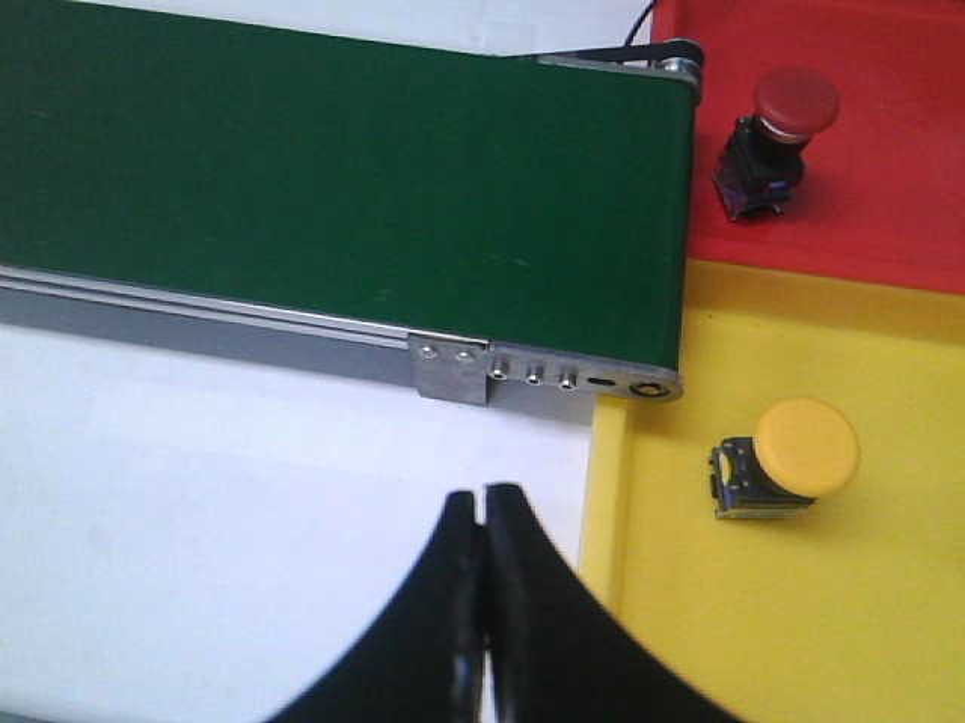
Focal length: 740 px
Q: Bucketing x into two bins where bin 0 is the left half, which does the part of the red plastic tray at pixel [876, 214] fall in, column 1 or column 0?
A: Column 1
Q: Does dragging the yellow-capped button at pixel [805, 443] rightward take it away from the middle of the image?
A: Yes
